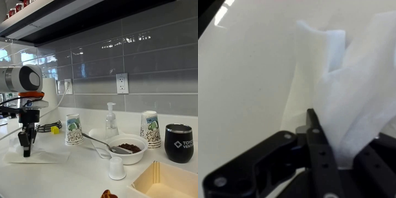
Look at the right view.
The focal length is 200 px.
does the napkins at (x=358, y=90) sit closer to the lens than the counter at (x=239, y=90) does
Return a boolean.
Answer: true
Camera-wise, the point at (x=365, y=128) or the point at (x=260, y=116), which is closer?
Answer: the point at (x=365, y=128)
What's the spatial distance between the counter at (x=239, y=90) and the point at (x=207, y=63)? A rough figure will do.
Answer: 4 cm
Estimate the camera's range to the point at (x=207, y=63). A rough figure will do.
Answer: 20 cm
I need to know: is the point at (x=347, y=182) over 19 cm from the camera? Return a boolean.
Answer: false
